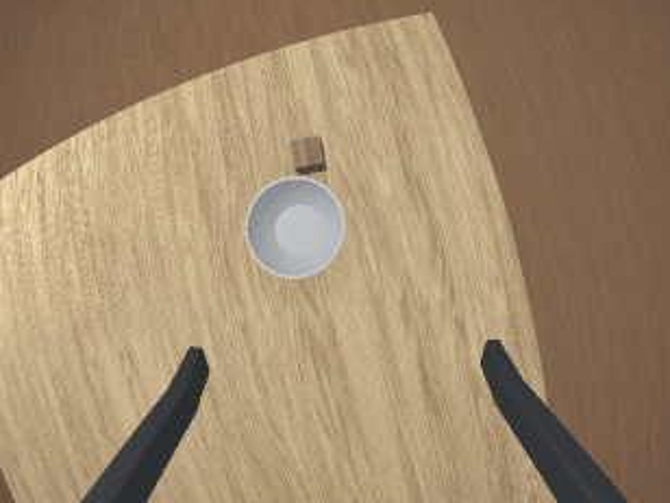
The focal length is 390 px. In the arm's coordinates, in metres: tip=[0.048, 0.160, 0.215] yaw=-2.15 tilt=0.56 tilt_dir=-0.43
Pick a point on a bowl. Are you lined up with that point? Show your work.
Bowl: pixel (294, 227)
Spot straight below the gripper: (366, 300)
Error right in the picture: about -0.073 m
Error up in the picture: about 0.077 m
Picture right, in the arm's axes = (cos(yaw), sin(yaw)) = (cos(-2.15), sin(-2.15)) = (-0.547, -0.837)
Picture up, in the arm's axes = (-sin(yaw), cos(yaw)) = (0.837, -0.547)
Move = error right * picture right + error up * picture up = -0.073 * (-0.547, -0.837) + 0.077 * (0.837, -0.547) = (0.104, 0.019) m
New position = tip + move = (0.048, 0.160) + (0.104, 0.019) = (0.152, 0.179) m
Distance to move = sqrt(0.104^2 + 0.019^2) = 0.106 m
Lined up (within 0.02 m)? 0.106 >= 0.02, so no
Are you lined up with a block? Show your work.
Block: pixel (307, 155)
Spot straight below the gripper: (366, 300)
Error right in the picture: about -0.054 m
Error up in the picture: about 0.147 m
Picture right, in the arm's axes = (cos(yaw), sin(yaw)) = (cos(-2.15), sin(-2.15)) = (-0.547, -0.837)
Picture up, in the arm's axes = (-sin(yaw), cos(yaw)) = (0.837, -0.547)
Move = error right * picture right + error up * picture up = -0.054 * (-0.547, -0.837) + 0.147 * (0.837, -0.547) = (0.153, -0.035) m
New position = tip + move = (0.048, 0.160) + (0.153, -0.035) = (0.201, 0.125) m
Distance to move = sqrt(0.153^2 + (-0.035)^2) = 0.157 m
Lined up (within 0.02 m)? 0.157 >= 0.02, so no
